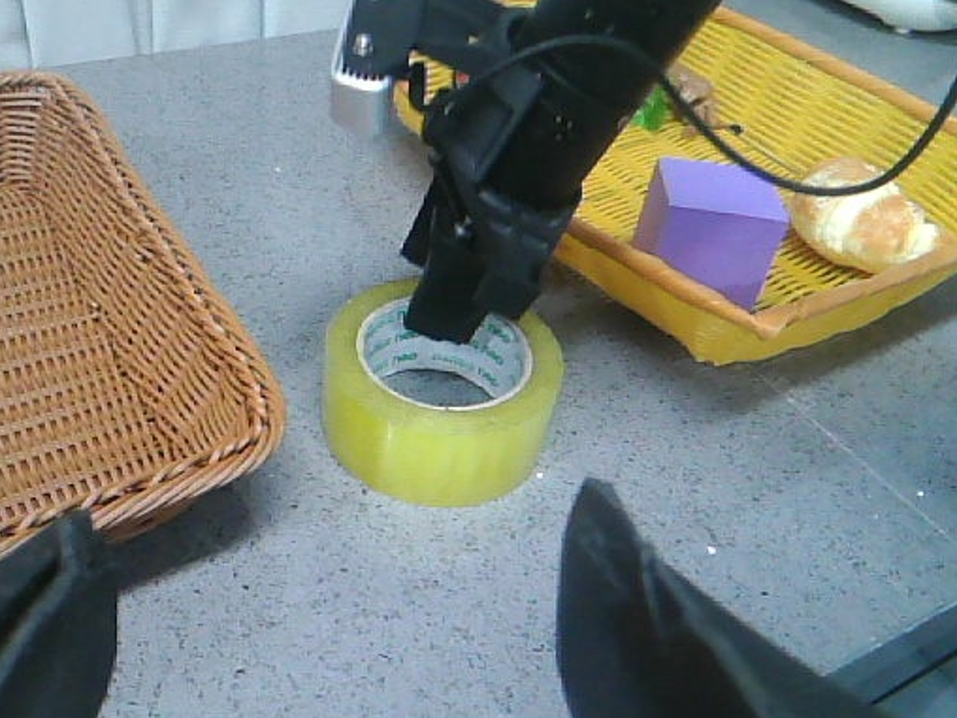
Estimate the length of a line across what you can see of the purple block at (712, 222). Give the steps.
Physical size ≈ 7.2 cm
Edge pixels: (649, 191), (775, 254)
Size in pixels = √((775 − 649)² + (254 − 191)²) = 141 px
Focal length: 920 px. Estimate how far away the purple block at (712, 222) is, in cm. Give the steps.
Distance from the camera = focal length × physical size ÷ size in pixels = 920 × 7.2 ÷ 141 = 47.0 cm
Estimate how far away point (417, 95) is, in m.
0.369
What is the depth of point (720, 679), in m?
0.079
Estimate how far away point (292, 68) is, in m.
0.737
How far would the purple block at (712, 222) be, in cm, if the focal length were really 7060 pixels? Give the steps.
Distance from the camera = focal length × physical size ÷ size in pixels = 7060 × 7.2 ÷ 141 = 360.5 cm
